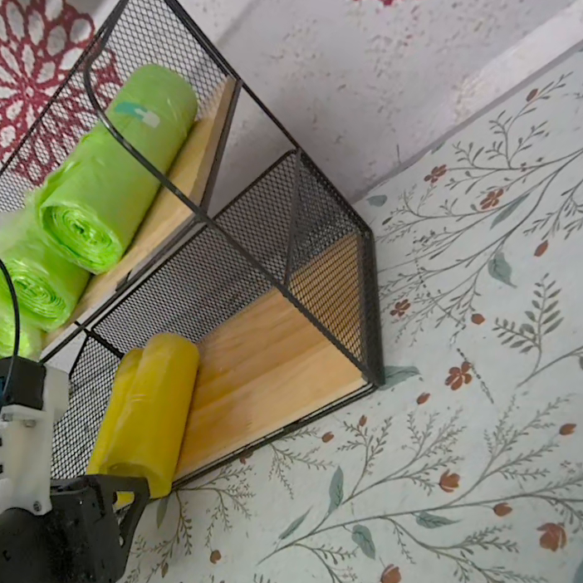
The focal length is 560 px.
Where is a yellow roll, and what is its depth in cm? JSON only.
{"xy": [152, 420], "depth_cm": 45.5}
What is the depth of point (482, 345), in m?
0.315
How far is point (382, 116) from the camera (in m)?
0.516
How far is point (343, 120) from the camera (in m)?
0.527
